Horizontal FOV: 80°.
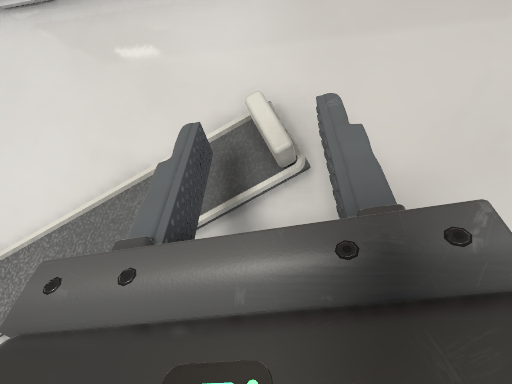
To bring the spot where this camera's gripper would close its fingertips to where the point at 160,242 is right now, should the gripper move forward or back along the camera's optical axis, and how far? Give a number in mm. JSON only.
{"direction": "back", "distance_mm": 55}

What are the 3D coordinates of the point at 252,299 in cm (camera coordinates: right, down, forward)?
(-0.1, 2.1, 6.0)

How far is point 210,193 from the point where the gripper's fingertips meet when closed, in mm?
64

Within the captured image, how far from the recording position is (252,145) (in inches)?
7.84

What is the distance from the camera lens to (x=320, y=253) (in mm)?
63

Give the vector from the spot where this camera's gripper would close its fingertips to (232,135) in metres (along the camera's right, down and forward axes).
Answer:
(-0.018, -0.006, 0.054)

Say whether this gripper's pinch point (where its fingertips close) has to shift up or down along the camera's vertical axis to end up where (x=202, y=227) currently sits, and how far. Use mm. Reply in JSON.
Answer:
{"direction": "down", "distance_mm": 55}

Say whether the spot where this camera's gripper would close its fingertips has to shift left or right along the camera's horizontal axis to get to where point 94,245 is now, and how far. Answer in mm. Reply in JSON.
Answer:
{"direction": "left", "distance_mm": 110}

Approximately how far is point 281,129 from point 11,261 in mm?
210

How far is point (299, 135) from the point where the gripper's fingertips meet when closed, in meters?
0.055

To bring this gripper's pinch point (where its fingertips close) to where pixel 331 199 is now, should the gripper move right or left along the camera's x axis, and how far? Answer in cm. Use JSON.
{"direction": "right", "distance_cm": 4.3}

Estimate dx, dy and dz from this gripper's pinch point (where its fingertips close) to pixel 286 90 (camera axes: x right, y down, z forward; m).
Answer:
(0.019, -0.038, 0.061)

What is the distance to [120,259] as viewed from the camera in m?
0.076

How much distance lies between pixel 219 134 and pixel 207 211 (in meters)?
0.053

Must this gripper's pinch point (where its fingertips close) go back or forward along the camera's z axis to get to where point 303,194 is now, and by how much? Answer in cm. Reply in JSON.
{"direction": "forward", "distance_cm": 3.5}

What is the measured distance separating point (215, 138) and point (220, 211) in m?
0.052

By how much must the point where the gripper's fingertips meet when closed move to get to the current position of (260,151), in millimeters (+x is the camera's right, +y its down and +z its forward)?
(1, 6, 45)

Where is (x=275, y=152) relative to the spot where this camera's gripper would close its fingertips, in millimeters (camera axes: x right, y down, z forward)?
(8, 11, 17)

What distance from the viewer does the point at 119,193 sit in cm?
21.2

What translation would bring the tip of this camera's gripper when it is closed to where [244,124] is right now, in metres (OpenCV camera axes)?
(-0.010, -0.013, 0.054)
